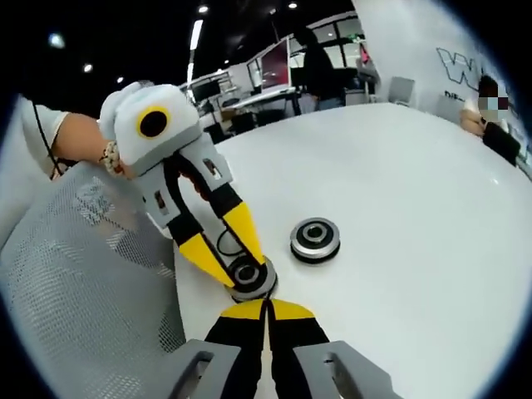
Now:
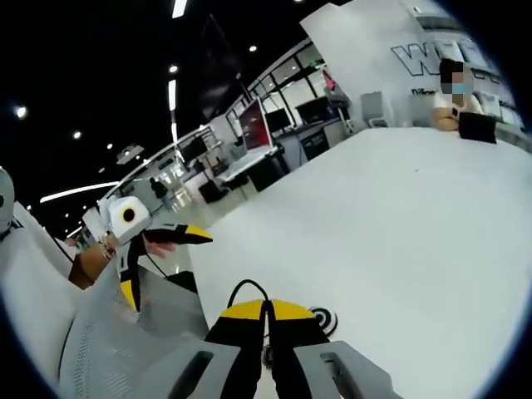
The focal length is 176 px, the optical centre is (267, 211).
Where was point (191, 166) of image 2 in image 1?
[200, 106]
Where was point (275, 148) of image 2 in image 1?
[293, 88]
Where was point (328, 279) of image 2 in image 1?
[332, 202]
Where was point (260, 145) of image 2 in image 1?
[278, 84]
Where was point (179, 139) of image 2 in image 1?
[193, 80]
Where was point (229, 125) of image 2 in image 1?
[248, 74]
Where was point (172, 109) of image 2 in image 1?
[192, 48]
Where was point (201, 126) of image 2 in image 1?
[219, 70]
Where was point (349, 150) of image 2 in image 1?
[369, 112]
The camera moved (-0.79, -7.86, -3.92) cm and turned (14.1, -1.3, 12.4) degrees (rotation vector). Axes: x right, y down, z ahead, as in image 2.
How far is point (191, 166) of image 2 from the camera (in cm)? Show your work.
Match in image 1: (200, 106)
Lens distortion: too large to triangulate
Depth ≈ 339.4 cm
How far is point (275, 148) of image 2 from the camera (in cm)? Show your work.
Match in image 1: (293, 88)
Lens distortion: too large to triangulate
Depth ≈ 70.3 cm
